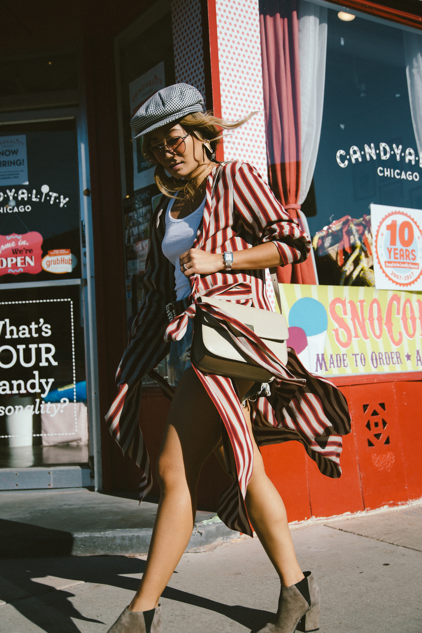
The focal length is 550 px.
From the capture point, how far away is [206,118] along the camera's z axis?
2141 mm

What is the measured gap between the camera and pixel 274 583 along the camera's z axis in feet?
8.30

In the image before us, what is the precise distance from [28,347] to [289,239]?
320 cm

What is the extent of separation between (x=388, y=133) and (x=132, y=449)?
11.4 feet

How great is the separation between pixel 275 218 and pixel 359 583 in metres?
1.66

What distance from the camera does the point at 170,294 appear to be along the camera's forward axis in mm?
2303

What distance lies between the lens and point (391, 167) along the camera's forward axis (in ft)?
14.5

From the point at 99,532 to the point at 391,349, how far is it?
7.83 feet

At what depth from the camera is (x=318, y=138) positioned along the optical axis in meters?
4.09

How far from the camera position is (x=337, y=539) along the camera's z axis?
310cm

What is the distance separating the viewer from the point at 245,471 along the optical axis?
1834mm

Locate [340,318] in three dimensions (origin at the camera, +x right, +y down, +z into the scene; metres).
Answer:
(0.92, 0.01, 3.92)

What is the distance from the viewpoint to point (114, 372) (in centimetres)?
432

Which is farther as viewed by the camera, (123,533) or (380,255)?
(380,255)

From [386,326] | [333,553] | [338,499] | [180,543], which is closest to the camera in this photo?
[180,543]

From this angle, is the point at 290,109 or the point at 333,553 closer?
the point at 333,553

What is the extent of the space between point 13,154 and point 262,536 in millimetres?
4054

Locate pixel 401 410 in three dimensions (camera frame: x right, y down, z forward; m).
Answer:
(1.31, 0.65, 3.81)

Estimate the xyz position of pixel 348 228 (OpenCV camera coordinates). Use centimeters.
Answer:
(103, -66, 413)

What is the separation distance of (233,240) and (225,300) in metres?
0.31

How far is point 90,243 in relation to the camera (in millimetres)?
4477

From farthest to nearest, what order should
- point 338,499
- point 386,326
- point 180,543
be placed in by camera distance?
point 386,326, point 338,499, point 180,543
